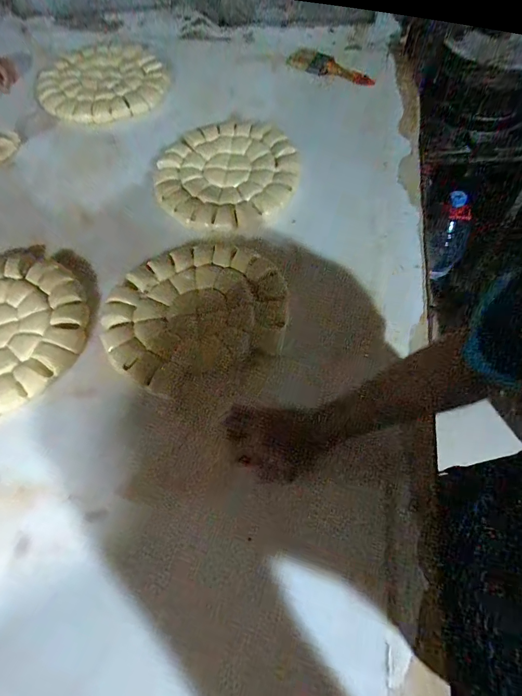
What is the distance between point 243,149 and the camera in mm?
757

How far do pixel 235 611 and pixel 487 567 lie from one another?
0.297 meters

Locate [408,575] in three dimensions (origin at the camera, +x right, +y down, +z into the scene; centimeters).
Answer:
(17.7, 27.4, 44.7)

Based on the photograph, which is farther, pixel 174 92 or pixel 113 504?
pixel 174 92

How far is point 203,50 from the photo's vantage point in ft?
3.091

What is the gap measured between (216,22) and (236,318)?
2.407 ft

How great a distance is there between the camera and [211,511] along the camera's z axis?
19.06 inches

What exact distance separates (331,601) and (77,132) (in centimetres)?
96.8

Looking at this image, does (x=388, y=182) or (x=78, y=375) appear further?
(x=388, y=182)

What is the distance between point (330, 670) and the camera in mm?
422

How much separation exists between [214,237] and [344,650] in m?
0.618

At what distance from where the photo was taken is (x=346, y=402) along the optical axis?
19.20 inches

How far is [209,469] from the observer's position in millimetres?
498

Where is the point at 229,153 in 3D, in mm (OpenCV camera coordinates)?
(-65, -395, 753)

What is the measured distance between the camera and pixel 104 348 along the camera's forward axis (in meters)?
0.571

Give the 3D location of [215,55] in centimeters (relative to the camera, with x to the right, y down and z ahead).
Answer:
(-11.2, -72.3, 91.8)

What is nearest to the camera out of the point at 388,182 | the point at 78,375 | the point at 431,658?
the point at 431,658

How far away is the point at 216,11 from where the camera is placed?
0.811 m

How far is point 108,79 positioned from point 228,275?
1.978 ft

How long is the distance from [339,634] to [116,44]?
1.272 m

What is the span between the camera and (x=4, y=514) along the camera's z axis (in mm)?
483

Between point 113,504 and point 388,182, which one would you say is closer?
point 113,504

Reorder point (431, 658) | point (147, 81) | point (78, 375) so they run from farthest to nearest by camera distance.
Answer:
1. point (147, 81)
2. point (78, 375)
3. point (431, 658)
